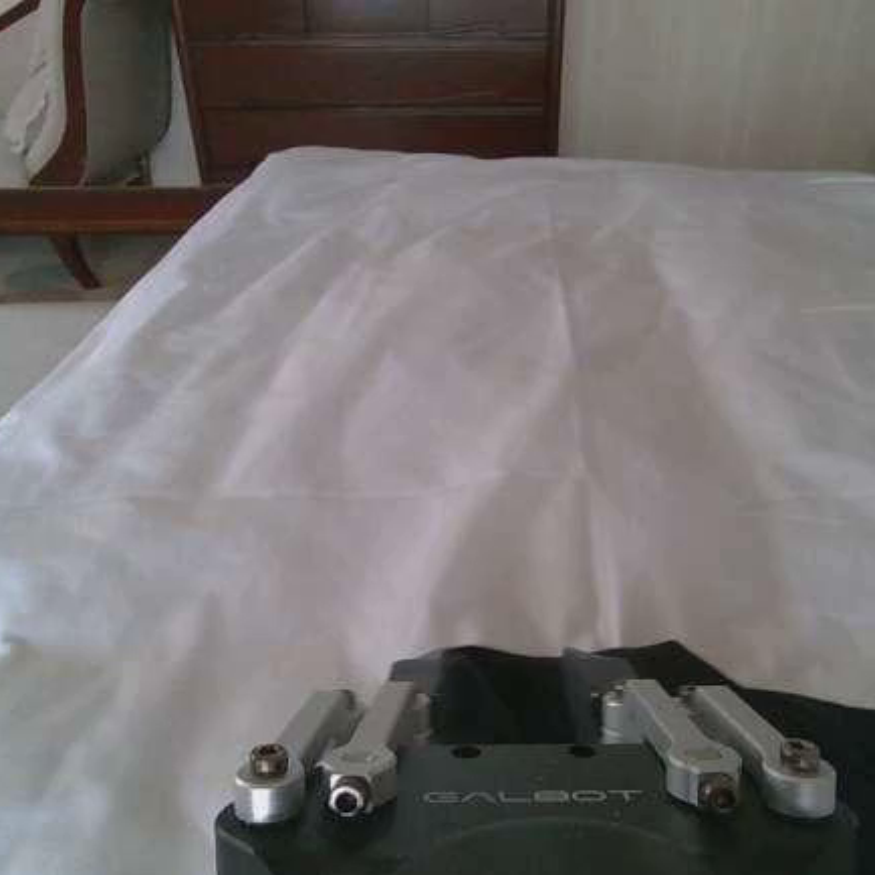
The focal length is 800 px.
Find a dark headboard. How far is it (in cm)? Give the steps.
Position in the image: (396, 75)
Edge pixels: (186, 91), (559, 91)
Size in the image = 559 - 186 = 373 px
True size: about 110.4 cm
Depth = focal length * true size / size in the image = 800 * 110.4 / 373 = 236.8 cm
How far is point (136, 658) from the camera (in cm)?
33.8
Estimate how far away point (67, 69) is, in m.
2.091
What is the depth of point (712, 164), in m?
2.868
